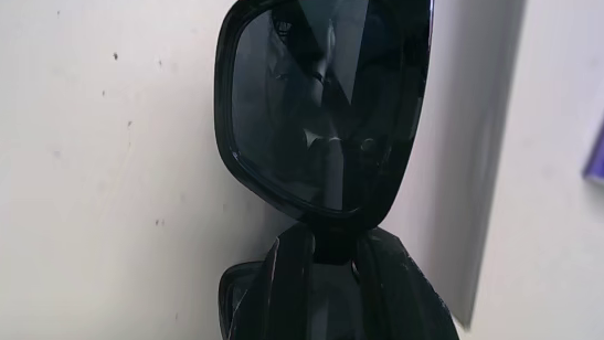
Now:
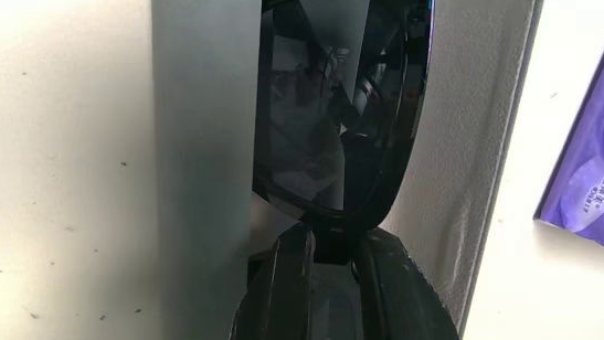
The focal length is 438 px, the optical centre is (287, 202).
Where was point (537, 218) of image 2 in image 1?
[586, 174]
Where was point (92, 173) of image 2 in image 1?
hidden
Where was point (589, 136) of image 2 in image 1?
out of view
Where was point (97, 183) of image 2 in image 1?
hidden
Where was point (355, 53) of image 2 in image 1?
moved
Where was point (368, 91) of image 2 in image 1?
moved
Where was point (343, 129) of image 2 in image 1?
moved
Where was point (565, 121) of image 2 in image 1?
out of view
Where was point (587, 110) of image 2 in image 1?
out of view
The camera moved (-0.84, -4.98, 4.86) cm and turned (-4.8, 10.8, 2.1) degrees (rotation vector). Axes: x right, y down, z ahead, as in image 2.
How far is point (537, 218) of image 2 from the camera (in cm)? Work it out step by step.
Same point in image 1: (586, 174)
Lens distortion: small
Without the rotation = (586, 174) rotated by (4.8, -10.8, -2.1) degrees = (478, 133)
Disparity in y = 133 − 218 = -85 px
Pixels from centre = 133 − 202 = -69 px
Depth = (focal length × move down − pixels from centre × move ahead) / disparity = (438 × (-4.98) − (-69) × 4.86) / (-85) = (-2181.24 − (-335.34)) / (-85) = -1845.9 / (-85) = 21.7 cm
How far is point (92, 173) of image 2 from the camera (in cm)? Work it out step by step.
Same point in image 1: hidden, so can't triangulate
Depth ≈ 11.8 cm
